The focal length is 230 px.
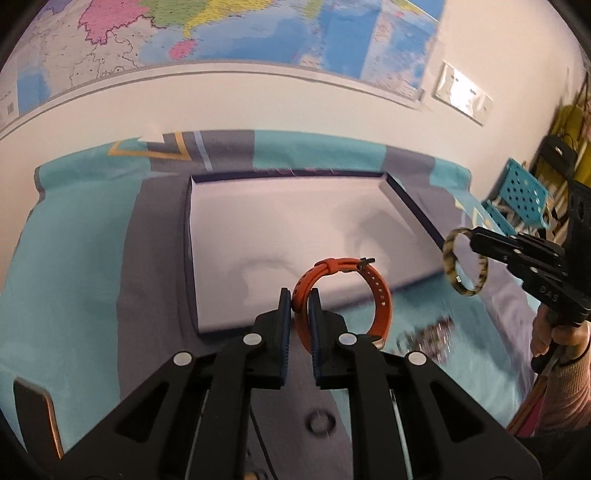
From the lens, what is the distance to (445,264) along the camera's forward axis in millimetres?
154

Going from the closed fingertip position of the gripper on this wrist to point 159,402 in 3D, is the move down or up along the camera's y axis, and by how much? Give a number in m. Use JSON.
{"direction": "down", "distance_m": 0.017}

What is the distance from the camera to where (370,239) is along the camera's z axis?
270 millimetres

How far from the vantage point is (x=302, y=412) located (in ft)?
0.43

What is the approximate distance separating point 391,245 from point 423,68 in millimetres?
350

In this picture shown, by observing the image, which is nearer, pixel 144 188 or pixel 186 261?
pixel 186 261

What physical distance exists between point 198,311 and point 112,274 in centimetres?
10.3

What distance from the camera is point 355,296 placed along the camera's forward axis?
21.2 cm

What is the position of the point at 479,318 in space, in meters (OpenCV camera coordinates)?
(0.241, 0.107, 0.215)

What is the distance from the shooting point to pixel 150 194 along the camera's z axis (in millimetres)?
245

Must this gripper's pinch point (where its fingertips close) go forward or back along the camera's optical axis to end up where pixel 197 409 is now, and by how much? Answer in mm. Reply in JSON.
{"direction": "back", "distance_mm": 76}

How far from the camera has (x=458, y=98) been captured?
341 millimetres

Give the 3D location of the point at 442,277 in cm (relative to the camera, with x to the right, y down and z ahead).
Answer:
(19.1, 5.1, 25.1)

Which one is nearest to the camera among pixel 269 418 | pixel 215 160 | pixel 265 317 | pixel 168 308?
pixel 265 317

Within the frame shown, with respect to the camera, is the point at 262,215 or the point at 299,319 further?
the point at 262,215

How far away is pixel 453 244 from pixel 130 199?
0.36m

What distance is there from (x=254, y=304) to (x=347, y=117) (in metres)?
0.34

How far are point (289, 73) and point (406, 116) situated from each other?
0.25m

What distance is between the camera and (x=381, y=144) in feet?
1.32

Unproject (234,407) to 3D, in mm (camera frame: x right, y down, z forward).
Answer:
(-17, 45, 46)

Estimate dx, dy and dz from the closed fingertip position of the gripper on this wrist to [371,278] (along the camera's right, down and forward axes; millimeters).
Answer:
(49, -8, 12)

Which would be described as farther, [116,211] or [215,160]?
[215,160]

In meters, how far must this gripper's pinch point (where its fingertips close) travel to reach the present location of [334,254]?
0.12

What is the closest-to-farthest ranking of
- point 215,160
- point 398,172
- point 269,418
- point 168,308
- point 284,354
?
point 284,354
point 269,418
point 168,308
point 215,160
point 398,172

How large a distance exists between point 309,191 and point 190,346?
23.8 cm

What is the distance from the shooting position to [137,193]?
0.24 meters

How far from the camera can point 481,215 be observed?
0.41 m
